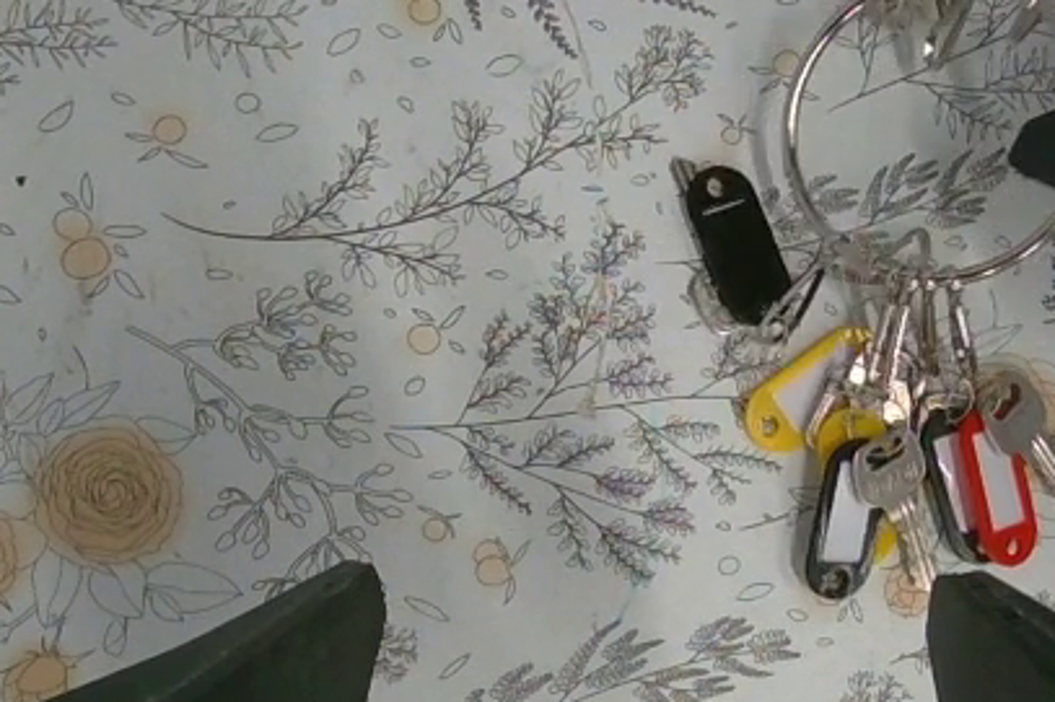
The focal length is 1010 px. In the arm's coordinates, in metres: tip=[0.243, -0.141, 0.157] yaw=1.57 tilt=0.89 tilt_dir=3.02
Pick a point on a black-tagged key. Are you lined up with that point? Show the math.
Black-tagged key: at (724, 205)
Where the gripper would land if lowered straight down: (583, 531)
Error right in the image ≈ 0.039 m
Error up in the image ≈ 0.095 m
Image right, in the arm's axes = (cos(yaw), sin(yaw)) = (cos(1.57), sin(1.57)) = (0.001, 1.000)
Image up, in the arm's axes = (-sin(yaw), cos(yaw)) = (-1.000, 0.001)
Move = error right × image right + error up × image up = 0.039 × (0.001, 1.000) + 0.095 × (-1.000, 0.001) = (-0.095, 0.039) m
Target = tip + move = (0.243, -0.141) + (-0.095, 0.039) = (0.148, -0.102) m
Distance to move = √((-0.095)² + 0.039²) = 0.103 m
Lined up (within 0.02 m)? 0.103 ≥ 0.02, so no
